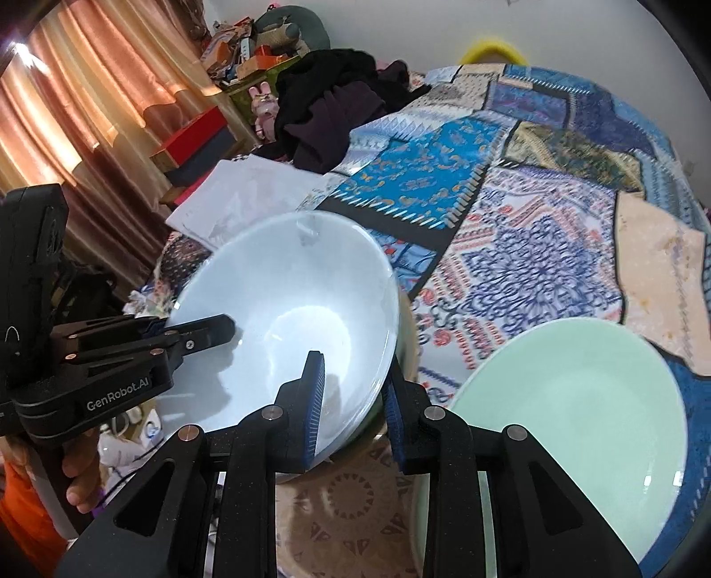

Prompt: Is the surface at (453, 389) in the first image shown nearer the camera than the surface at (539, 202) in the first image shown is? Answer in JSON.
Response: {"value": true}

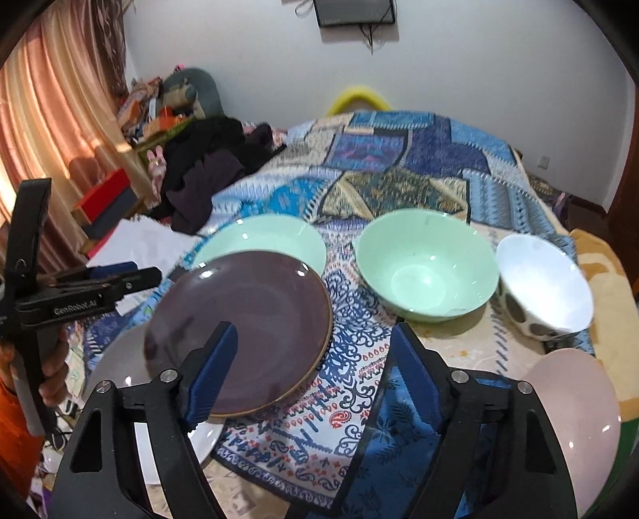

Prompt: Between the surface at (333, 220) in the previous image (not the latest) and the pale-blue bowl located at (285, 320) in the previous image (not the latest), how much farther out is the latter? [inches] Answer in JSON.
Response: {"value_in": 1.2}

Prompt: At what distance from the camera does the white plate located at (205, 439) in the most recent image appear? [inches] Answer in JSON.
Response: {"value_in": 6.0}

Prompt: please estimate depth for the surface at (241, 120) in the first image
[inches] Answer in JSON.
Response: {"value_in": 49.9}

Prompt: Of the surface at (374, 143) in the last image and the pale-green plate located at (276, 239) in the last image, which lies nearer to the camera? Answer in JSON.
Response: {"value": "pale-green plate located at (276, 239) in the last image"}

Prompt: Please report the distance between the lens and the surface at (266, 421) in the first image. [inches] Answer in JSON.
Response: {"value_in": 2.9}

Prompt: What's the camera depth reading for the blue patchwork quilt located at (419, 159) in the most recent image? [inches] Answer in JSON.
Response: {"value_in": 18.7}

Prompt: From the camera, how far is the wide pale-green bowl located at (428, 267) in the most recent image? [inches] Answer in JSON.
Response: {"value_in": 10.0}

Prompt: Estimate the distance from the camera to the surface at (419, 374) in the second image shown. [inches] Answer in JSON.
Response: {"value_in": 3.1}

